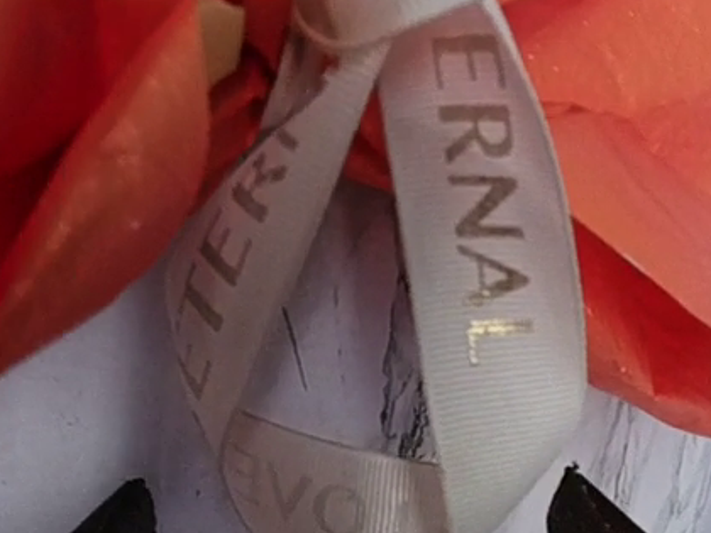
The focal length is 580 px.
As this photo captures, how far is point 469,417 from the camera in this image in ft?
0.222

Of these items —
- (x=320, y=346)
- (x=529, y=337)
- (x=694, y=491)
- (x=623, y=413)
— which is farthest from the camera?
(x=694, y=491)

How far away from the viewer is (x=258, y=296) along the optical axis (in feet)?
0.234

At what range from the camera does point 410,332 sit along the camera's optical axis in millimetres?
137

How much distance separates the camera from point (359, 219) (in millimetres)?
122

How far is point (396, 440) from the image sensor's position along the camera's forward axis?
0.454ft

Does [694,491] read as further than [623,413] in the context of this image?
Yes

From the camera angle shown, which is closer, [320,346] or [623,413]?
[320,346]

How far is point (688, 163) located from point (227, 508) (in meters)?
0.146

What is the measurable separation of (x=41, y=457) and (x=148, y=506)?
0.021 meters

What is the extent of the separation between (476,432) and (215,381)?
0.119ft

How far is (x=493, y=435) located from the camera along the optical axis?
0.068 m

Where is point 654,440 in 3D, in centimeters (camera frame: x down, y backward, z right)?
(9.1, -26.4, 15.2)

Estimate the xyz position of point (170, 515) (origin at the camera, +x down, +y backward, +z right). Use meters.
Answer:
(0.048, -0.102, -0.035)

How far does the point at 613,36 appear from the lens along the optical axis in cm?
12.9

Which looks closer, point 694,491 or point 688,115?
point 688,115

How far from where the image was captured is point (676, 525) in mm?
336

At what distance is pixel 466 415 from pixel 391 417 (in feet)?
0.234

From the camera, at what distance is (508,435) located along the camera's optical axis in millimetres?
68

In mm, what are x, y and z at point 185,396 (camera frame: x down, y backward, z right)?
(24, -102, -31)

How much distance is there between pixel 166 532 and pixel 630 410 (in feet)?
0.681

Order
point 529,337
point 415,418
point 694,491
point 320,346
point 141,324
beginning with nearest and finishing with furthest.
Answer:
point 529,337
point 141,324
point 320,346
point 415,418
point 694,491

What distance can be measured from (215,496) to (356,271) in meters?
0.055
